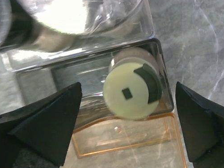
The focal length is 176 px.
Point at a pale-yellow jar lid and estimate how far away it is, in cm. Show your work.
Pixel: (129, 92)
Edge pixels: (103, 91), (161, 91)
Apparent span = 161 − 103 = 58 px
Actual span ≈ 4.6 cm
Distance from the camera = focal length × actual span / apparent span = 176 × 4.6 / 58 = 14.0 cm
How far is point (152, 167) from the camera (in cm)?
27.0
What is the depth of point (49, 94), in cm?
25.8
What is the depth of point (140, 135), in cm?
26.2
